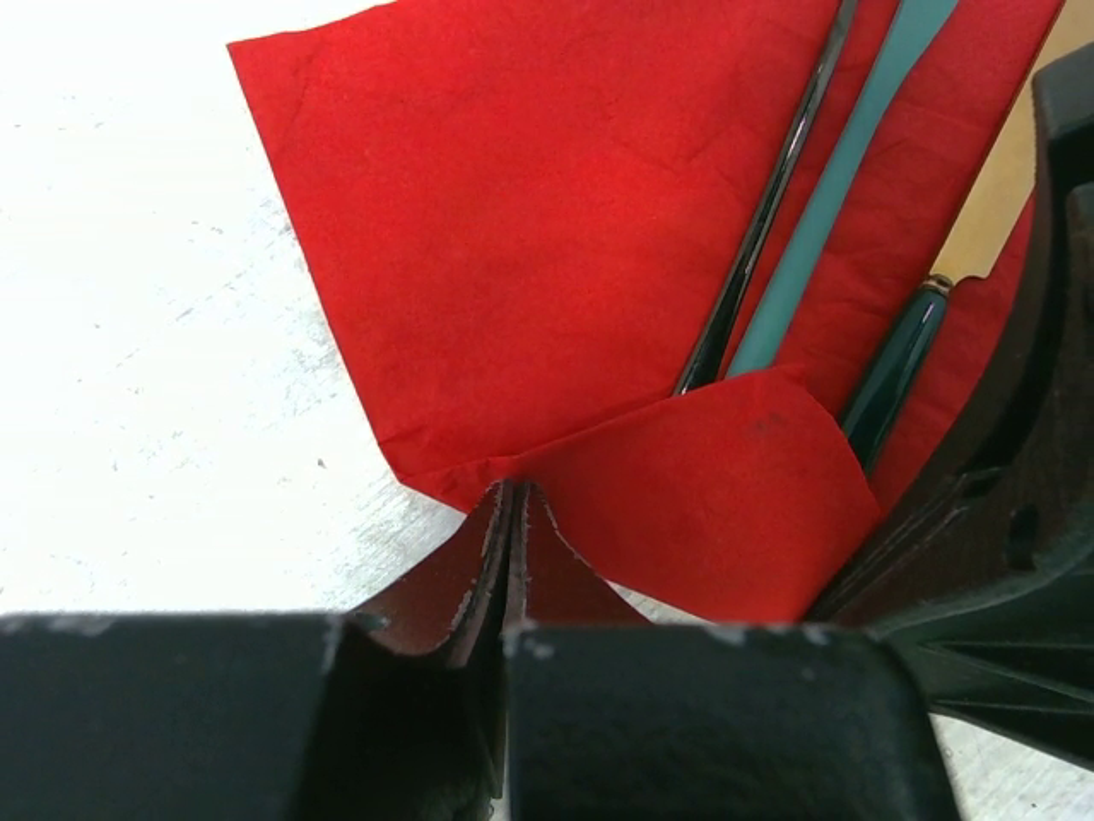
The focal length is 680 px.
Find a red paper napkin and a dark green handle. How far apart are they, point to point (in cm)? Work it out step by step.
Red paper napkin: at (522, 180), depth ~ 15.5 cm
Dark green handle: at (872, 411), depth ~ 15.4 cm
Difference across the image ~ 9.7 cm
Depth difference = 15.5 - 15.4 = 0.1 cm
Distance = sqrt(difference across the image**2 + depth difference**2) = sqrt(9.7**2 + 0.1**2) = 9.7 cm
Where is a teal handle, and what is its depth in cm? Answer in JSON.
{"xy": [894, 67], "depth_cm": 15.9}
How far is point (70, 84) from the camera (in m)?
0.15
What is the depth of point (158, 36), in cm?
15.2
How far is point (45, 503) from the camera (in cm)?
14.7
